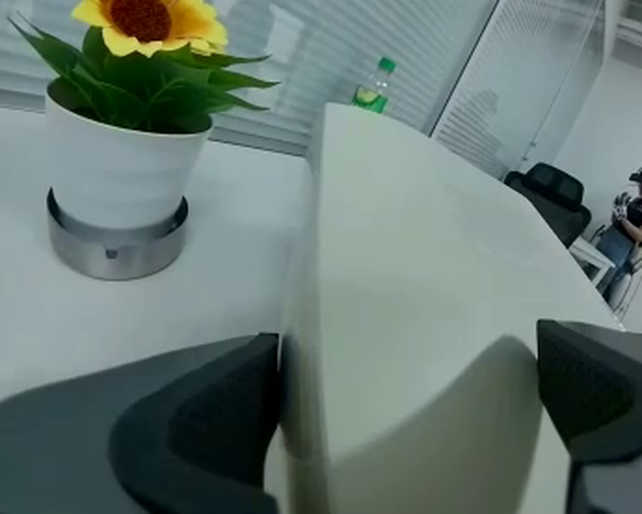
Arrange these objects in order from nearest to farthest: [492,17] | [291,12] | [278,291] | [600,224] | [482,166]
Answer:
[278,291]
[291,12]
[492,17]
[482,166]
[600,224]

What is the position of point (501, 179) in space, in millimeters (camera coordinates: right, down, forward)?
(978, -396, 1282)

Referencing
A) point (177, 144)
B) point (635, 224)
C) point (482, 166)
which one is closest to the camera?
point (177, 144)

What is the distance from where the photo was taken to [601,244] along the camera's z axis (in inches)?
57.57

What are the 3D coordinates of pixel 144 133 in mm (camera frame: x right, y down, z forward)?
(-90, -55, 127)

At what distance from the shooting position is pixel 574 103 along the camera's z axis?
4.356 feet

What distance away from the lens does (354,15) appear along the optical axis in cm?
39.2

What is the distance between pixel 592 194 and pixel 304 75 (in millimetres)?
2730

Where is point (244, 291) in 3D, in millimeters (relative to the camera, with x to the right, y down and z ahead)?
(-61, 28, 236)

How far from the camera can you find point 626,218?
1.25 m

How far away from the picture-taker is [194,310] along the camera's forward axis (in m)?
0.20

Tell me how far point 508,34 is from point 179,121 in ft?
3.26

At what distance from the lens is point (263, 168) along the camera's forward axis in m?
0.43

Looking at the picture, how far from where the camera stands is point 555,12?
586mm

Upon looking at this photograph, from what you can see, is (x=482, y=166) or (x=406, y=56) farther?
(x=482, y=166)

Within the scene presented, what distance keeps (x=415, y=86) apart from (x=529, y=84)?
769 millimetres

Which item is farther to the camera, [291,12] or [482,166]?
[482,166]

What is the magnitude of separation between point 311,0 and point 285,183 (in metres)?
0.30

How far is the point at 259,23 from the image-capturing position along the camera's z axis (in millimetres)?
344

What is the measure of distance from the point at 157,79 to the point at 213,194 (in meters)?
0.20

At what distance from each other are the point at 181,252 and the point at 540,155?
215.6 centimetres

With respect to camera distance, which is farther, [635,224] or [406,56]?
[635,224]

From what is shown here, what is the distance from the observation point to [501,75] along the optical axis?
699 mm
